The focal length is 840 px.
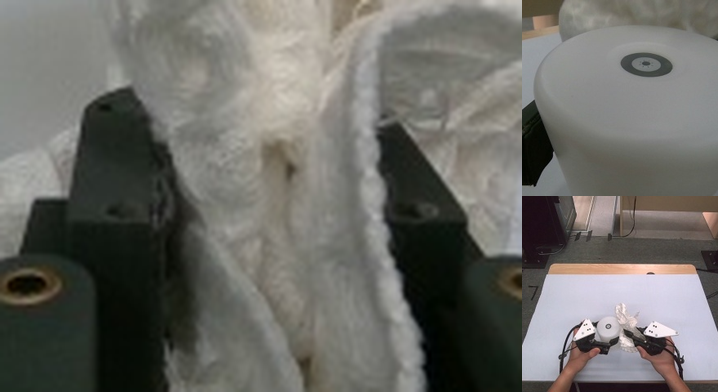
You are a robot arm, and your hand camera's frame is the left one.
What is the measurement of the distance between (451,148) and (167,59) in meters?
0.039

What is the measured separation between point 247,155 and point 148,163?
0.010 meters

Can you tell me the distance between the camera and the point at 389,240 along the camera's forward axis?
0.079 m

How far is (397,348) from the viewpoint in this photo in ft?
0.248

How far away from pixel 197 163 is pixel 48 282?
0.022 m

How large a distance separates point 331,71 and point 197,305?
0.028 meters

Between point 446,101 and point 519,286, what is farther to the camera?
point 446,101

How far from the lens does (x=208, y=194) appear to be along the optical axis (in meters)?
0.086

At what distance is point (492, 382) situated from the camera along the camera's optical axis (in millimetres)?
68

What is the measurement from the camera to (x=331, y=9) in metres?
0.092

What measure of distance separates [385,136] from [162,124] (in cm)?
2.5

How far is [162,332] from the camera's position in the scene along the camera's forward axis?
0.081 metres

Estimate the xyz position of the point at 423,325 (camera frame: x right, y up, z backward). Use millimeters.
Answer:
(15, -12, -81)

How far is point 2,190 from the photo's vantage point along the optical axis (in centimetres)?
9.7

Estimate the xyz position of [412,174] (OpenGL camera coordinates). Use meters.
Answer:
(0.015, 0.002, -0.087)

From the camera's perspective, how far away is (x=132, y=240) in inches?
2.98

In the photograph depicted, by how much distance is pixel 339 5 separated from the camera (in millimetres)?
94

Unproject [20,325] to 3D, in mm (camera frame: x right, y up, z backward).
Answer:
(-19, -10, -64)

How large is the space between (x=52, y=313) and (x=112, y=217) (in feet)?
0.042
